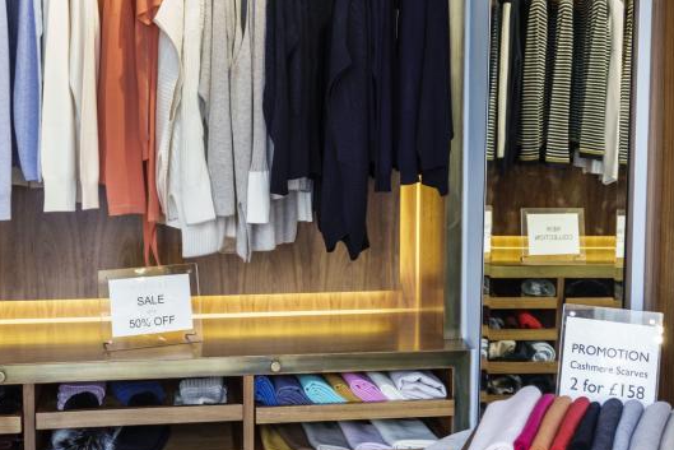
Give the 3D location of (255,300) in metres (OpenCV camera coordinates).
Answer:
(-0.27, 0.25, 3.51)

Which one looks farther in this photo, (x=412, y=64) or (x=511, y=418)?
(x=412, y=64)

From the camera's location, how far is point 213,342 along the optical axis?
3.13m

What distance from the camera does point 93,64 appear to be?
2.99 metres

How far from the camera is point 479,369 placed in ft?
10.1

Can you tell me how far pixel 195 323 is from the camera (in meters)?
3.17

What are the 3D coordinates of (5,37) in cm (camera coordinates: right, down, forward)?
(-91, -51, 290)

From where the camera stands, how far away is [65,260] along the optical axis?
11.2 ft

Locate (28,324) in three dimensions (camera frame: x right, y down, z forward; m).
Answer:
(-0.97, 0.31, 3.37)

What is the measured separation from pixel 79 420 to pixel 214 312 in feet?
2.25

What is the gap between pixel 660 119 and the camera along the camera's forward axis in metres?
2.74

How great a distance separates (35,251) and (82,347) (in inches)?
18.9

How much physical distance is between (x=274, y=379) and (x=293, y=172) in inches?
23.8

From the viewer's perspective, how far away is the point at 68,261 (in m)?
3.41

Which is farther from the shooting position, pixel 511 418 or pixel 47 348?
pixel 47 348

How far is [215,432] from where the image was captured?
3163 millimetres

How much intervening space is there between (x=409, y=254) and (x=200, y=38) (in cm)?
105

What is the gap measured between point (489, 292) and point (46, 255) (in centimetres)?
142

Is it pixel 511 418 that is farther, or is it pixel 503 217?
pixel 503 217

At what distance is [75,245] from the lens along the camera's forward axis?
341cm

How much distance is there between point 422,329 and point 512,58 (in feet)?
2.95
